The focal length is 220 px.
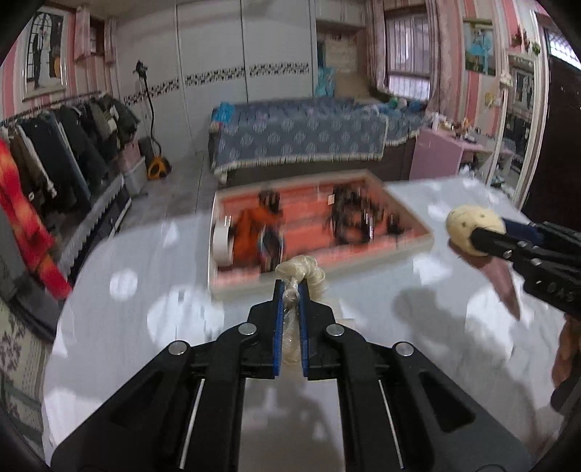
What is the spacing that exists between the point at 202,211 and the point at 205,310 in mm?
1777

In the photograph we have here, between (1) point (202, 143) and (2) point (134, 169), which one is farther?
(1) point (202, 143)

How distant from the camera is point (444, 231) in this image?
347 millimetres

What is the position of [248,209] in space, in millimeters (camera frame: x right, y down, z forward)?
(-67, -36, 360)

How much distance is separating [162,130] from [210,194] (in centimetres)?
171.1

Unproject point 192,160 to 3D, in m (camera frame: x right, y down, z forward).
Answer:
(-1.450, -1.050, 3.009)

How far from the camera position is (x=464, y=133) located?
1.45 meters

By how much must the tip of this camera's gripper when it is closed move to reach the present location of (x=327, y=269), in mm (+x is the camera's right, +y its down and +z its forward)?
(47, 12, 141)

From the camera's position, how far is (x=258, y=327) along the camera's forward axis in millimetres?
78

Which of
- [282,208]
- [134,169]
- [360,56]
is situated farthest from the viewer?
[360,56]

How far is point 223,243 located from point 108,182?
7.391ft

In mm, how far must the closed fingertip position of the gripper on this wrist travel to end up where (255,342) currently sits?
59

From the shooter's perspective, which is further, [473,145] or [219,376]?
[473,145]

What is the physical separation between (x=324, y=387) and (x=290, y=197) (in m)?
0.36

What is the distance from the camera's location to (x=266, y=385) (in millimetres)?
185

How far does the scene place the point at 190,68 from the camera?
233.5 cm

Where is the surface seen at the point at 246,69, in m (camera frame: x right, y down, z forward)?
(-0.638, -2.344, 2.595)

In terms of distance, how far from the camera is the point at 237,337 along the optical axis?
0.07m

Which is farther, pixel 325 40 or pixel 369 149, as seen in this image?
pixel 325 40

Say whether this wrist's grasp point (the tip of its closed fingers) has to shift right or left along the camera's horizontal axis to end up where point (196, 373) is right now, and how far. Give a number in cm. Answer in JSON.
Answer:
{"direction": "left", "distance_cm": 3.0}

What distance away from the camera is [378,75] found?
2624 millimetres

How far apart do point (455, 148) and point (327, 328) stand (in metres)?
1.91

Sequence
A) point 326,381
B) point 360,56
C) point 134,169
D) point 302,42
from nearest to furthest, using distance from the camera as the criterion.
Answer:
point 326,381 < point 134,169 < point 302,42 < point 360,56

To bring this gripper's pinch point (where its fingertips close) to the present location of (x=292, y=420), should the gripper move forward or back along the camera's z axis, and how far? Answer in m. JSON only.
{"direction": "forward", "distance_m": 0.023}

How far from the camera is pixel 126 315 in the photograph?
9.37 inches

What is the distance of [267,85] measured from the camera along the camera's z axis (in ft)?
9.29

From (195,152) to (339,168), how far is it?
2.46m
